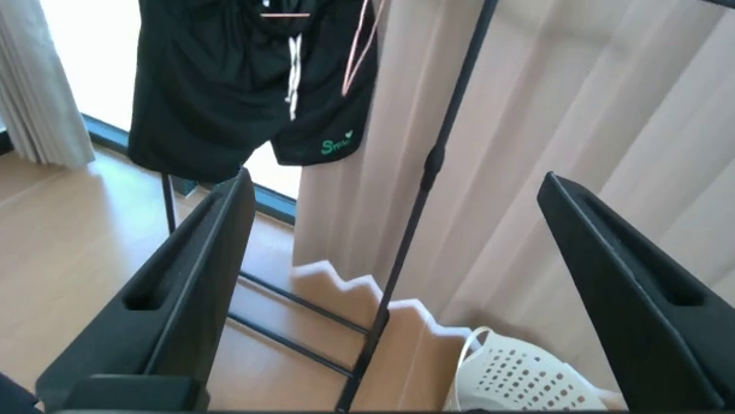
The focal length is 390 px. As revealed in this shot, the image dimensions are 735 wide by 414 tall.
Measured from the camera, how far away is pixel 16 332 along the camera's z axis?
3.747ft

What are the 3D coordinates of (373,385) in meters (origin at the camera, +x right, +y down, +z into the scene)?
(0.020, 0.568, 1.242)

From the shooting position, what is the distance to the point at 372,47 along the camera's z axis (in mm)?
874

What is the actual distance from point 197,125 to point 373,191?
568 mm

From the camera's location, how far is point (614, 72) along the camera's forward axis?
775 mm

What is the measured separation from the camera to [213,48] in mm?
697

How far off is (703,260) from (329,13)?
105.3 centimetres

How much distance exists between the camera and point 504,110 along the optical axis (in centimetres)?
94.0

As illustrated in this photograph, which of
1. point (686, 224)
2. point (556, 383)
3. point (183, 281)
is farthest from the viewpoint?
point (556, 383)

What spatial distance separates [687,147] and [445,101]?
51.7cm

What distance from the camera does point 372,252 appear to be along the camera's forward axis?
141.3cm

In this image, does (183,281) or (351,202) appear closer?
(183,281)

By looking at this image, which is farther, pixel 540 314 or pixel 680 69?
pixel 540 314

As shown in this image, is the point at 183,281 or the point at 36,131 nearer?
the point at 183,281

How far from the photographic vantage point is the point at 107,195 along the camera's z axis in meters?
1.598

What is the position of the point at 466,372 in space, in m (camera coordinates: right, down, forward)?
(0.272, 0.455, 1.072)

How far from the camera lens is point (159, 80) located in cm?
70.5

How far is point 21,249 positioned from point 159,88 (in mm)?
1096

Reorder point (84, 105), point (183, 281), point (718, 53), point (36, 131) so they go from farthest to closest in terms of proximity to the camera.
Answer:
point (84, 105)
point (36, 131)
point (718, 53)
point (183, 281)

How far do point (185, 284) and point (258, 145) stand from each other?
32.47 inches

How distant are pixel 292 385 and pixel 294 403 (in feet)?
0.180

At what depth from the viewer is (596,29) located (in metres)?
0.735

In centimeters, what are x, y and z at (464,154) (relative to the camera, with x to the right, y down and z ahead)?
(25.7, -13.8, 102.9)
